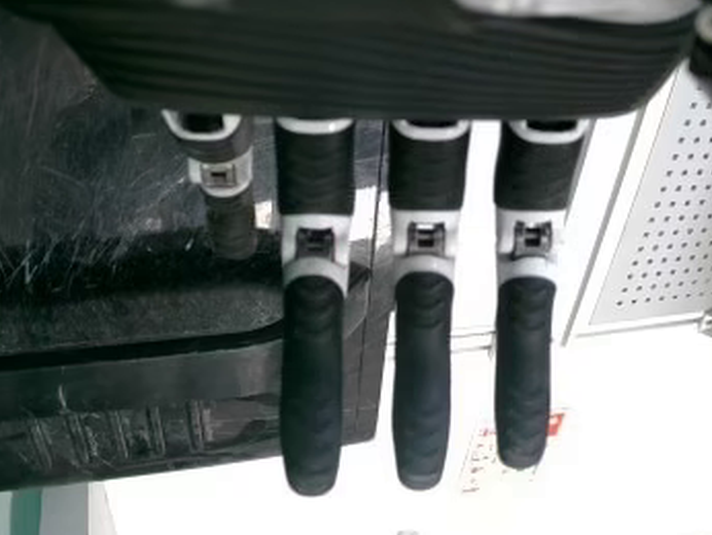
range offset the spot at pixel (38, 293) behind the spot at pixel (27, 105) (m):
0.04
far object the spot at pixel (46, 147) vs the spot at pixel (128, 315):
spot at pixel (128, 315)
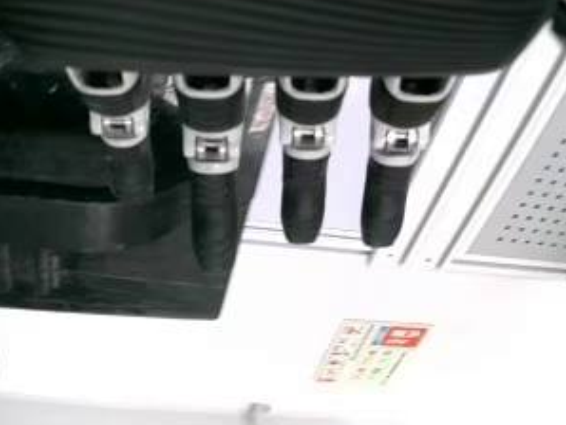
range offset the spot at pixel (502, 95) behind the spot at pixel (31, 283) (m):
0.43
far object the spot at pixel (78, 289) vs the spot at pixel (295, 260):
spot at pixel (295, 260)
